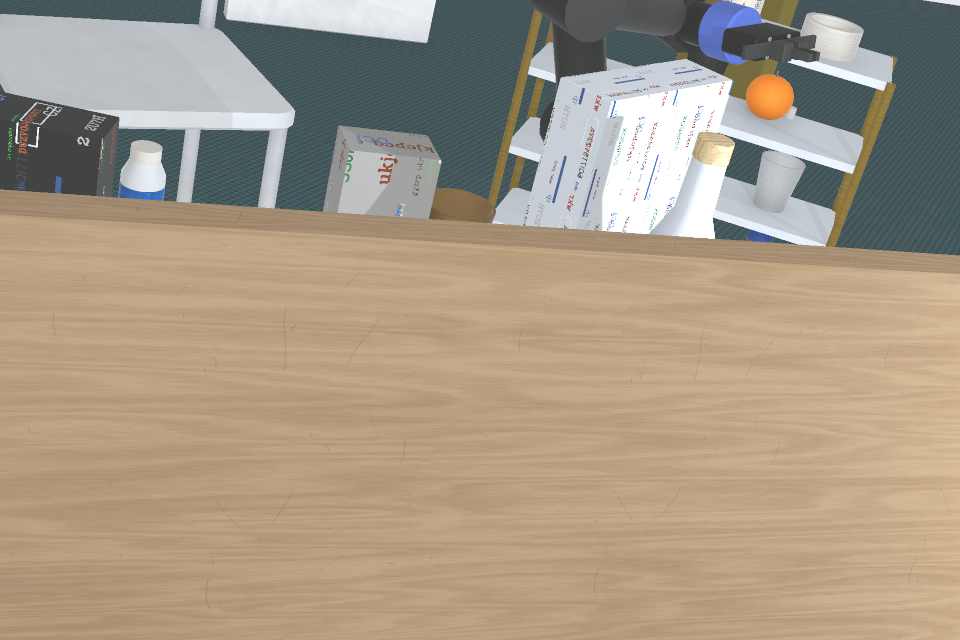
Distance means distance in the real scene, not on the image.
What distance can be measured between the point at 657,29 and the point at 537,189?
1.532ft

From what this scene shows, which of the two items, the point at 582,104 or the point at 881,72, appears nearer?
the point at 582,104

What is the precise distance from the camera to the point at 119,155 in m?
3.045

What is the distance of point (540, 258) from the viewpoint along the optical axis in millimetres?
557

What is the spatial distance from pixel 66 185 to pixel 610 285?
77.1 centimetres

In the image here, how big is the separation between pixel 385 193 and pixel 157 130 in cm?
206.5

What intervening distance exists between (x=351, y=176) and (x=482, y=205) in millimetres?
163

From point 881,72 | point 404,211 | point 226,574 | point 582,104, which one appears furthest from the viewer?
point 881,72

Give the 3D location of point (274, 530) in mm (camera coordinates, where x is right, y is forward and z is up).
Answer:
(-88, 588, -90)

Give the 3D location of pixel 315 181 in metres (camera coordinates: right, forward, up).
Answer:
(-0.377, 3.155, 0.318)

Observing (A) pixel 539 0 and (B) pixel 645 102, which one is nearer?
(B) pixel 645 102

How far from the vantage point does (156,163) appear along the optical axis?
4.387 ft

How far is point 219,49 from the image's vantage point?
95.03 inches

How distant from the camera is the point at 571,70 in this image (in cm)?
137.5

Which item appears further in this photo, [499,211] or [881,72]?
[499,211]

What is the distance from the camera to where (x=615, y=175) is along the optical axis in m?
1.184

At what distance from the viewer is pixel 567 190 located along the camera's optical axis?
1174 millimetres

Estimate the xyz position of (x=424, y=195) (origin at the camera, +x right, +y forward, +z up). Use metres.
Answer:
(-0.052, 1.295, 0.117)

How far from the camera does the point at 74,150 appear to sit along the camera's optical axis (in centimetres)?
119.8

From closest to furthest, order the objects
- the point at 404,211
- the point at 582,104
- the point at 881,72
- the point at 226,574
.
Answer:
the point at 226,574, the point at 582,104, the point at 404,211, the point at 881,72

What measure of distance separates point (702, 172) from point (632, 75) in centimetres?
16.1

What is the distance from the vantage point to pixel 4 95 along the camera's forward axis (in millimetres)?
1232

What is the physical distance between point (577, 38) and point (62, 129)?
1.607ft
